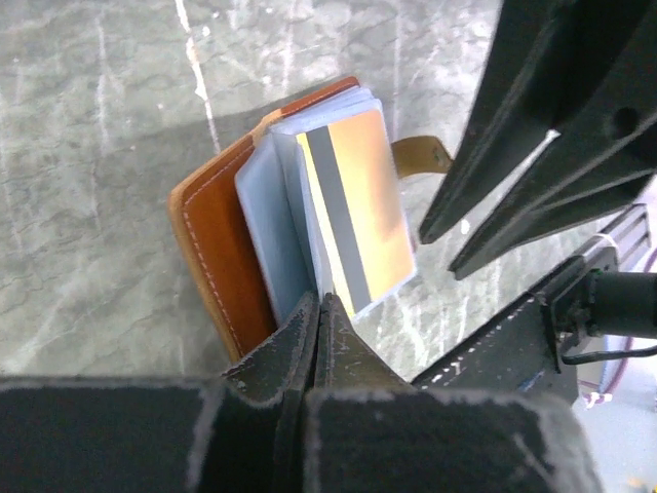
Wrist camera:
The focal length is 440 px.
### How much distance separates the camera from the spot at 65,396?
0.034 meters.

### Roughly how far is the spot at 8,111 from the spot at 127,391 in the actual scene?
0.141 meters.

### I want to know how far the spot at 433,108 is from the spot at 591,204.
0.137 meters.

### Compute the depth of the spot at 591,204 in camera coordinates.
0.173 meters.

